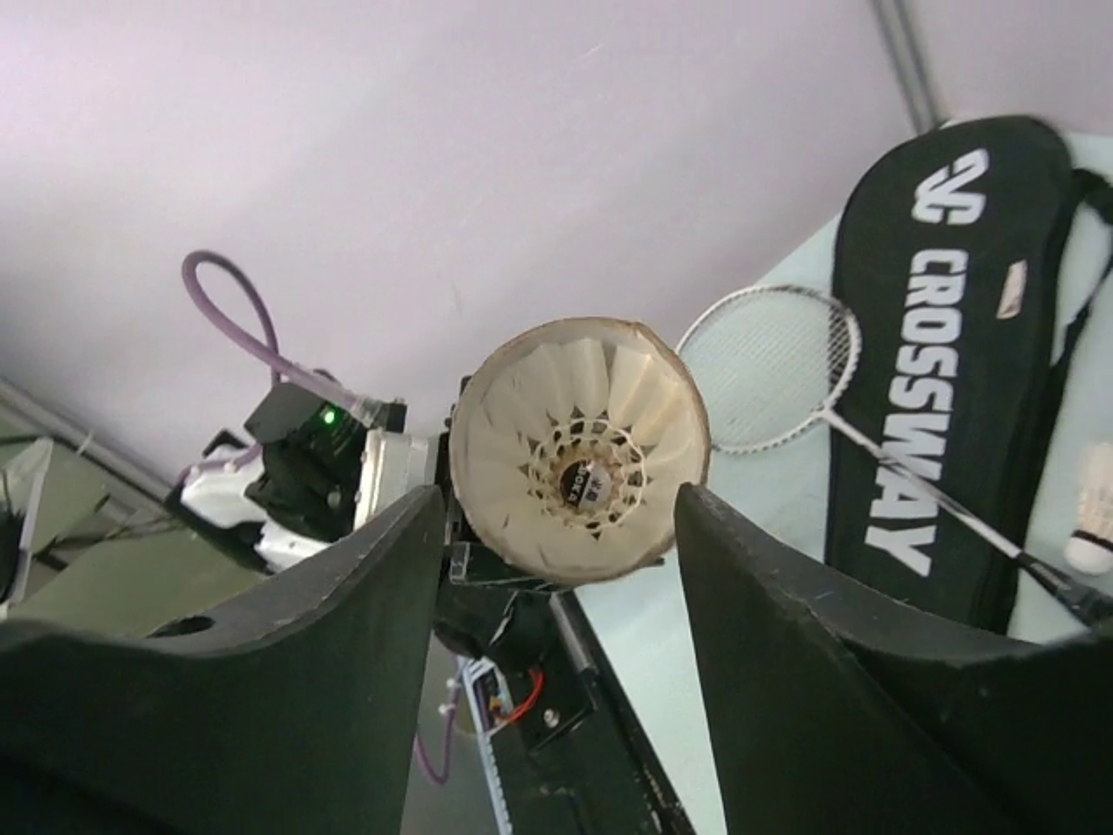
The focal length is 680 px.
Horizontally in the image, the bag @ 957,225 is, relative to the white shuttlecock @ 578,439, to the right.
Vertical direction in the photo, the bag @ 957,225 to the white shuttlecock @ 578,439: down.
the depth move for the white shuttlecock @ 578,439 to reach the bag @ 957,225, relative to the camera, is farther
